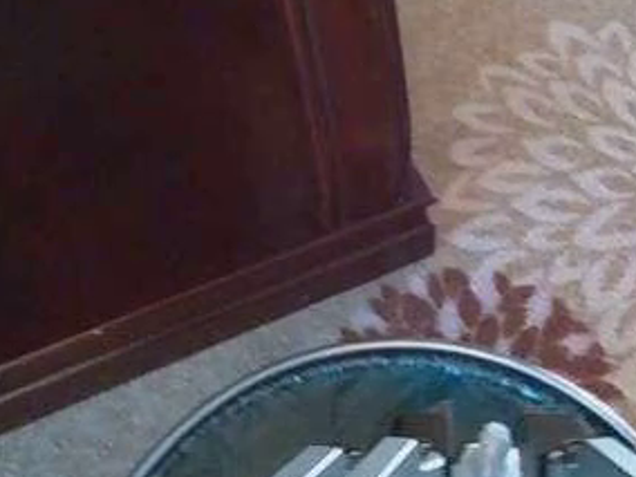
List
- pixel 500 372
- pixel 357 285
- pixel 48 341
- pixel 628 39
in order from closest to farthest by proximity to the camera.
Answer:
pixel 500 372 < pixel 48 341 < pixel 357 285 < pixel 628 39

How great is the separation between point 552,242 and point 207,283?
27.5cm

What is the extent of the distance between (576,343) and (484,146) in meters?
0.20

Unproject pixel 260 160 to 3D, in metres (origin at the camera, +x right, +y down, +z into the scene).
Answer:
(-0.040, -0.058, 0.652)

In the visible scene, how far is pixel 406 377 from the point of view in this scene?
35.8 cm

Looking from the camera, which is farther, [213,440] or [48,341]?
[48,341]

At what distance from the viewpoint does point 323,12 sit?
50.6cm

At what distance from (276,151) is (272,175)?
0.02m

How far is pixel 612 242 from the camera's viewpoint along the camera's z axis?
2.234 feet

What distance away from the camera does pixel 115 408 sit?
0.63 meters

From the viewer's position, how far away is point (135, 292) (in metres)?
0.60

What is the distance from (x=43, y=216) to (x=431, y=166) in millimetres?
304

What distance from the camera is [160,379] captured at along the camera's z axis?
63.6 centimetres

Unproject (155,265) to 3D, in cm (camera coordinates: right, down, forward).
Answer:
(-10.7, 1.8, 60.8)

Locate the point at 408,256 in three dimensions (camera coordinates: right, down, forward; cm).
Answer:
(7.1, 1.4, 67.1)

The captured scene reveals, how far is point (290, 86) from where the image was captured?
545mm

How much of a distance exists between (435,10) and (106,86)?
0.33 meters

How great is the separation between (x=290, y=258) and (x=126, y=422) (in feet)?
0.51

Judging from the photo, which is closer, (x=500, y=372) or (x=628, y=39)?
(x=500, y=372)

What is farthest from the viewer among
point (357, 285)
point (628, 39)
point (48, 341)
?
point (628, 39)

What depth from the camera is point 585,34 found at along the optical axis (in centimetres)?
82.0

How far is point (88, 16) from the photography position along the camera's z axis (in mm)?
744
